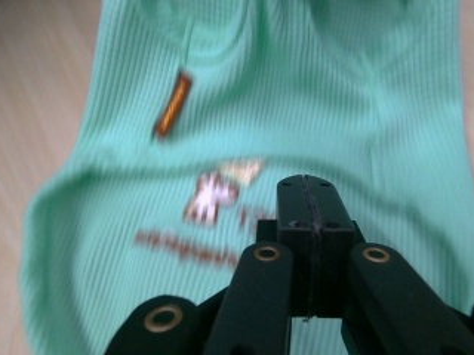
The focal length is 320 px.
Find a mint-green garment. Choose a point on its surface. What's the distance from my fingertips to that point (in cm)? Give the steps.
Where the fingertips would meet: pixel (296, 196), depth ≈ 11.2 cm
Mint-green garment: pixel (325, 99), depth ≈ 15.8 cm
Ahead = object depth - fingertip depth = 15.8 - 11.2 = 4.6 cm
Right of the fingertips ≈ 1.8 cm
Down from the fingertips ≈ -4.4 cm
Total distance = √(ahead² + right² + down²) = √(4.6² + 1.8² + (-4.4)²) = 6.6 cm
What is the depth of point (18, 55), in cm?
20.2
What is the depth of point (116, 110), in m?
0.17
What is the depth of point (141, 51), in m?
0.18
